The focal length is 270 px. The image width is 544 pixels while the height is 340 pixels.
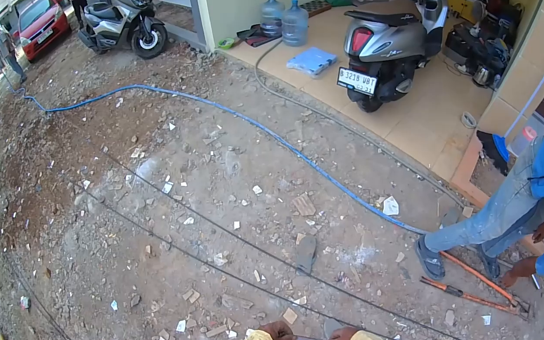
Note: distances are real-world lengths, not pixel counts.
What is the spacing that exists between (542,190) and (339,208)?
3.648 ft

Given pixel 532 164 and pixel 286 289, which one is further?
pixel 286 289

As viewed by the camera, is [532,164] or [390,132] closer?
[532,164]

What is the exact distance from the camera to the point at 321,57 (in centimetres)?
218.3

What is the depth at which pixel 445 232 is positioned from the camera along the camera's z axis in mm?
1118

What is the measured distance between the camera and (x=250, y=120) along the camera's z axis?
2.020m

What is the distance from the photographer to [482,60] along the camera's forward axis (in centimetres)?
183.5

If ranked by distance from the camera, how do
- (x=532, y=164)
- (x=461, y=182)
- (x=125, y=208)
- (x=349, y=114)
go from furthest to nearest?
(x=349, y=114) → (x=125, y=208) → (x=461, y=182) → (x=532, y=164)

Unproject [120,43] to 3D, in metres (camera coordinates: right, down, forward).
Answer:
(-1.961, -1.584, 2.689)

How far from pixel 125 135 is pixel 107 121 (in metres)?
0.446

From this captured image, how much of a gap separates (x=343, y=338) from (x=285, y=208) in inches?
42.24

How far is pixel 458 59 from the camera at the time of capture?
206.7 centimetres

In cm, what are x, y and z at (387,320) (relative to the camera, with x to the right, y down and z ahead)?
(58.2, 79.1, 114.1)

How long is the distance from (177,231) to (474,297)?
1829 mm

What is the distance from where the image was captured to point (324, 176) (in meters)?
1.648

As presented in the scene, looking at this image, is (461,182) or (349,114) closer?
(461,182)

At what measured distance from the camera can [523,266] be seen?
82.4 centimetres

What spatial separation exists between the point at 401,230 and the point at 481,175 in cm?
81.2

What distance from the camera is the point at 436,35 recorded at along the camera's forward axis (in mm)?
1769

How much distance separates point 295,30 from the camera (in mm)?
2295

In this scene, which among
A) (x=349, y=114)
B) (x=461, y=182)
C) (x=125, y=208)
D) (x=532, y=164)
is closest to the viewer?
(x=532, y=164)

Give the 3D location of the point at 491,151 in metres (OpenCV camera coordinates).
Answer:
(1.674, -0.168, 1.548)

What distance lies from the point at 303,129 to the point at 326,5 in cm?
213.0
